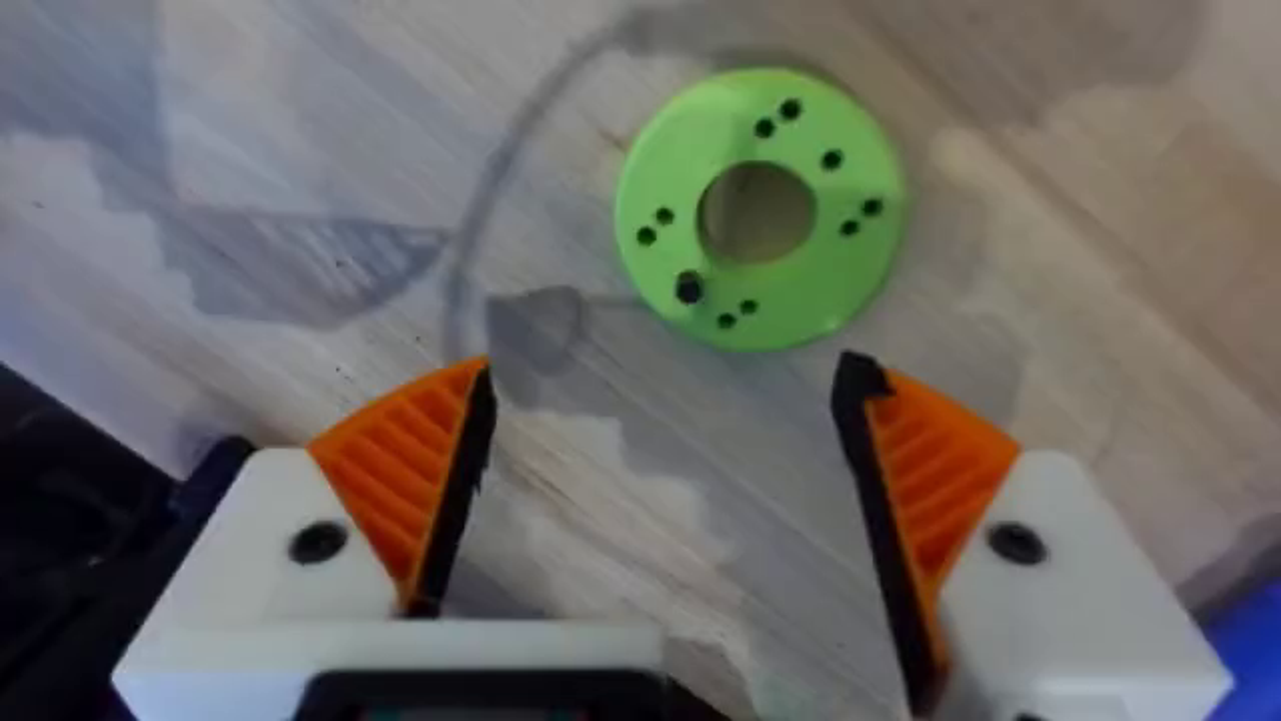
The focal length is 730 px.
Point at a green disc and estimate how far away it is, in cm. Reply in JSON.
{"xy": [757, 117], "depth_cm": 21.0}
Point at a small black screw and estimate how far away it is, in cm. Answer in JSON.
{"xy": [1015, 541], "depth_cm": 14.6}
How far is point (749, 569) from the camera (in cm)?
30.0
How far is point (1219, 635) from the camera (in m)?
0.27
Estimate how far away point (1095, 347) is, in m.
0.24
